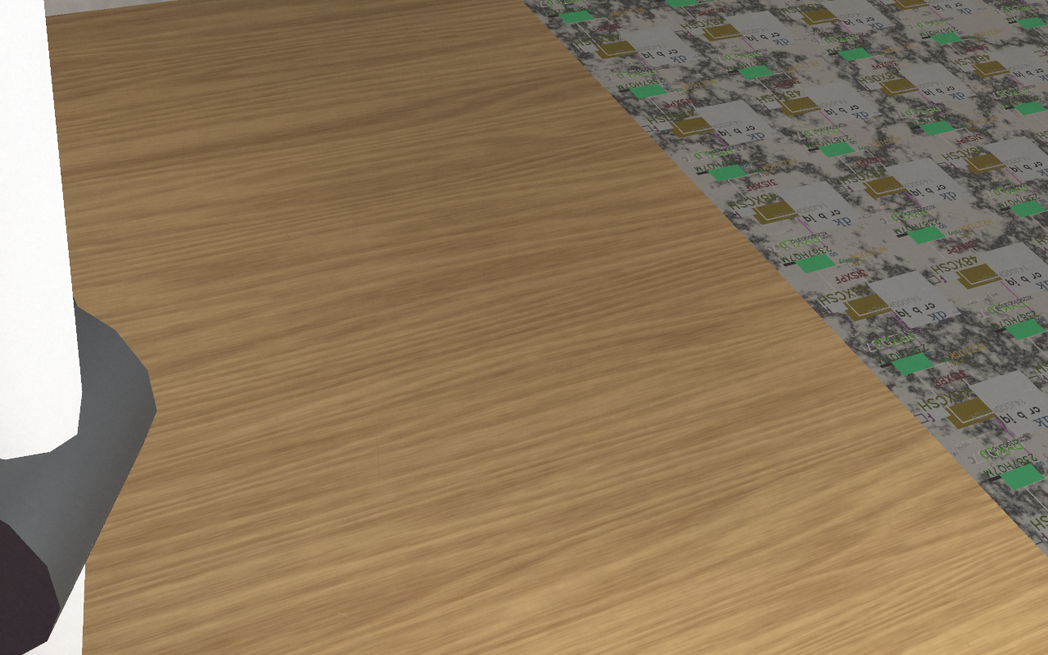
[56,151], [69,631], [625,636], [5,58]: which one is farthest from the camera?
[625,636]

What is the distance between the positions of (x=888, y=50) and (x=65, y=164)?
201.4 cm

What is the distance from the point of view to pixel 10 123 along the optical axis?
1.093ft

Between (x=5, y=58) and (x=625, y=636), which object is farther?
(x=625, y=636)

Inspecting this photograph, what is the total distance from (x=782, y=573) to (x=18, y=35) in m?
0.47

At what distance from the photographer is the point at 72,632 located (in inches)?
17.70

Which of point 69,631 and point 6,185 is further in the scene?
point 69,631

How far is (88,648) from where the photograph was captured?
61.7 cm

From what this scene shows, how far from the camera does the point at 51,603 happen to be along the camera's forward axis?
39.1cm

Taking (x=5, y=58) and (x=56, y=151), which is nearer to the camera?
(x=5, y=58)

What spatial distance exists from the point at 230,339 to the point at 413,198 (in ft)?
0.48

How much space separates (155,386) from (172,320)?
0.144 ft

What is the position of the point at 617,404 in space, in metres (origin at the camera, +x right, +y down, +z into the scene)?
(0.044, 0.036, 0.773)

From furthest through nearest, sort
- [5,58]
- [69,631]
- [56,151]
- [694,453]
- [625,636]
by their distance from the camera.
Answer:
[694,453] → [625,636] → [69,631] → [56,151] → [5,58]

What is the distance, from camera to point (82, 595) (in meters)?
0.45

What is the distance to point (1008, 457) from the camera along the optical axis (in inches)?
77.29

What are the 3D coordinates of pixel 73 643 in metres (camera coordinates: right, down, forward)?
(-0.123, 0.086, 0.454)

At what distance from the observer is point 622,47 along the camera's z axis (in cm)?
248.2

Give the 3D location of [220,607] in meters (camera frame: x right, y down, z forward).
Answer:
(-0.117, 0.108, 0.643)

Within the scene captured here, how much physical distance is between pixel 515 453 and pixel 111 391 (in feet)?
1.09

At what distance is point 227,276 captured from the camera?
30.92 inches

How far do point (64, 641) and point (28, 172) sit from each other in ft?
0.51

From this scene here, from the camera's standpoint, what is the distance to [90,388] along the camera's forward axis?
1.354ft
